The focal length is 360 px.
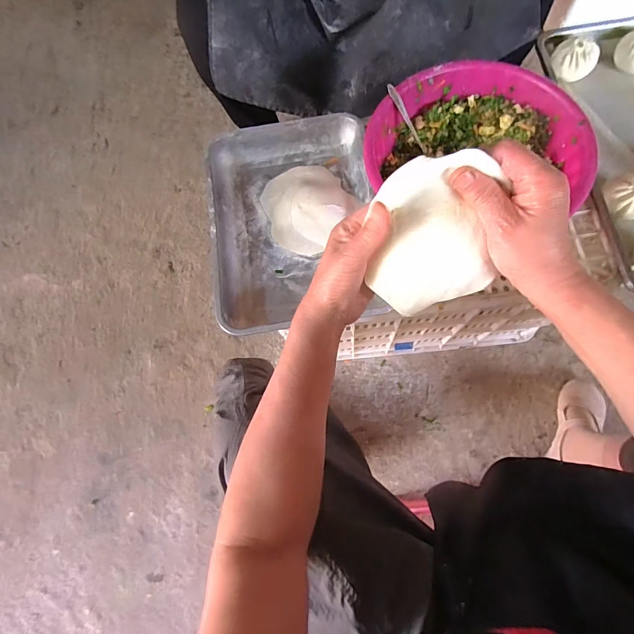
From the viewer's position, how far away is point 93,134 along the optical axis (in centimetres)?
117.3

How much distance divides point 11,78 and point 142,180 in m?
0.712

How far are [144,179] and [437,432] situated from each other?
1089 millimetres

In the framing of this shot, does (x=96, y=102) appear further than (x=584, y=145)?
Yes

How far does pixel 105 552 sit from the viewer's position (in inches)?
31.54

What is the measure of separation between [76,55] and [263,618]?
1.753m

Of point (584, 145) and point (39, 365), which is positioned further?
point (39, 365)

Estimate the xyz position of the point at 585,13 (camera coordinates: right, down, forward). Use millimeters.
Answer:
(802, -908, 1084)

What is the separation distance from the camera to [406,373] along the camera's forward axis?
864 millimetres

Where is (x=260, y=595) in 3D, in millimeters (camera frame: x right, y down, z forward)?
(-39, 195, 253)

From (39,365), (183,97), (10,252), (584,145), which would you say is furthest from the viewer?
(183,97)

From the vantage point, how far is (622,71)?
2.513 feet

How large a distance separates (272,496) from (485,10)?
0.870 metres

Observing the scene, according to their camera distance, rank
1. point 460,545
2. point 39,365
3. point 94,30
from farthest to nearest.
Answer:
1. point 94,30
2. point 39,365
3. point 460,545

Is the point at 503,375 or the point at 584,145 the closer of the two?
the point at 584,145

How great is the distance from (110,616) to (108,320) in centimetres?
67.0

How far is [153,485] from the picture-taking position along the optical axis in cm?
83.4

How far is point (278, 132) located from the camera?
0.682m

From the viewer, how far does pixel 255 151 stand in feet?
2.287

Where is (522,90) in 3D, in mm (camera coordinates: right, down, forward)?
(338, -373, 598)

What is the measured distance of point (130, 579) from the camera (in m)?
0.792

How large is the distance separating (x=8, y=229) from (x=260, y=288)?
0.952 m

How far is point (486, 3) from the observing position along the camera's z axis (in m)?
0.658
